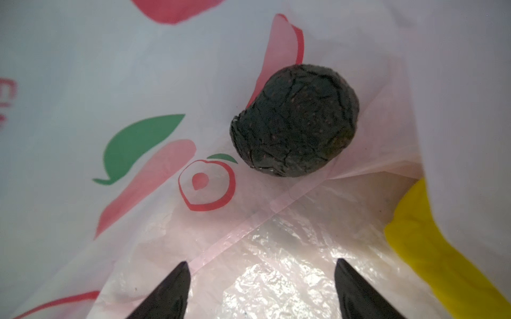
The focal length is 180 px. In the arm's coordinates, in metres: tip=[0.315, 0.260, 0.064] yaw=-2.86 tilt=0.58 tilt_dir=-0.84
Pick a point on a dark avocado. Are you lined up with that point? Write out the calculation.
Dark avocado: pixel (294, 120)
Where the gripper would land: (275, 235)
Offset right in the picture ~ 0.020 m
Offset up in the picture ~ 0.071 m
Picture right, in the arm's axes = (cos(yaw), sin(yaw)) = (cos(-2.86), sin(-2.86)) = (-0.961, -0.278)
Picture up, in the arm's axes = (-sin(yaw), cos(yaw)) = (0.278, -0.961)
Move = offset right * picture right + offset up * picture up = 0.020 * (-0.961, -0.278) + 0.071 * (0.278, -0.961) = (0.001, -0.074) m
Goal = tip + move = (0.315, 0.260) + (0.001, -0.074) = (0.316, 0.186) m
Distance to move = sqrt(0.001**2 + (-0.074)**2) = 0.074 m
Lined up (within 0.02 m)? 0.074 >= 0.02, so no
